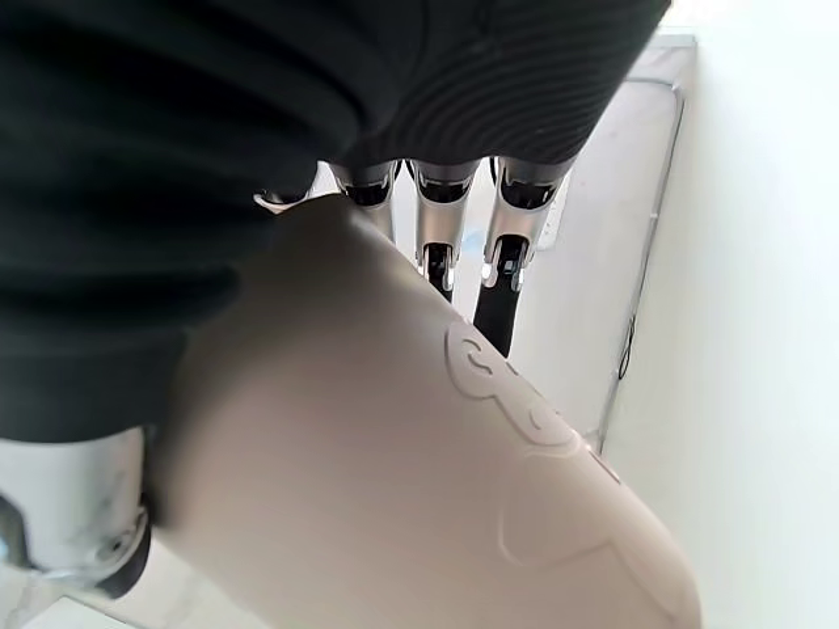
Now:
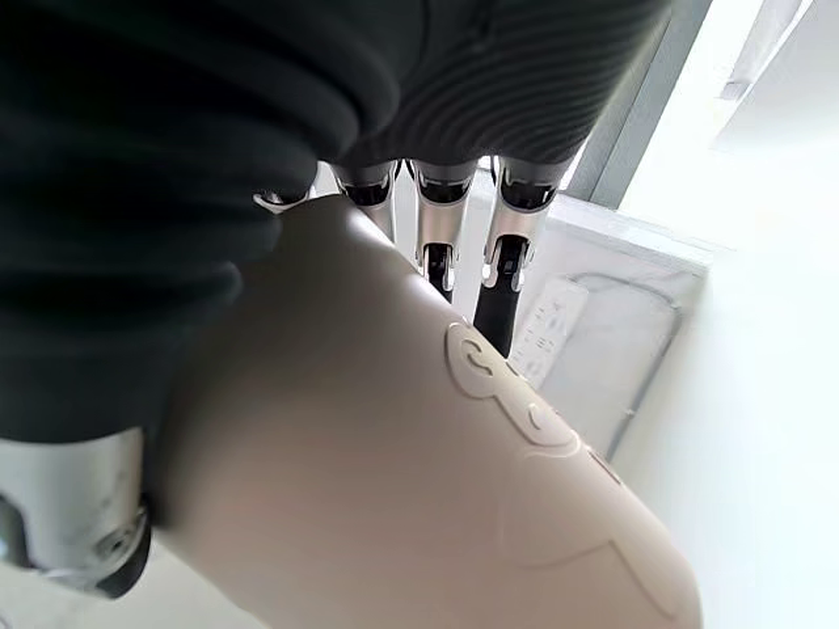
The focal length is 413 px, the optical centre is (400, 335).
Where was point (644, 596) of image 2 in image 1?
moved
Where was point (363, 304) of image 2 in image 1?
moved
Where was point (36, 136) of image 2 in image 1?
on the gripper
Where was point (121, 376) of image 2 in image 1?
on the gripper
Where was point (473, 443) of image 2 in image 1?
moved
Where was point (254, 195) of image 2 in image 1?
on the gripper
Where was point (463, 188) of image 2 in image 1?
on the gripper
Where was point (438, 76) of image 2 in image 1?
on the gripper
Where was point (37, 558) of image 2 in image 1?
on the gripper
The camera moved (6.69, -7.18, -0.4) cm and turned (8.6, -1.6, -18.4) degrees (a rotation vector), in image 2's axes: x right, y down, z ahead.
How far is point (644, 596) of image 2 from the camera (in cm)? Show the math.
Same point in image 1: it moved, so can't triangulate
Depth by eye ~ 8.2 cm
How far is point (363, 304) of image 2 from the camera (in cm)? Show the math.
Same point in image 1: it moved, so can't triangulate
Depth by eye ~ 8.7 cm
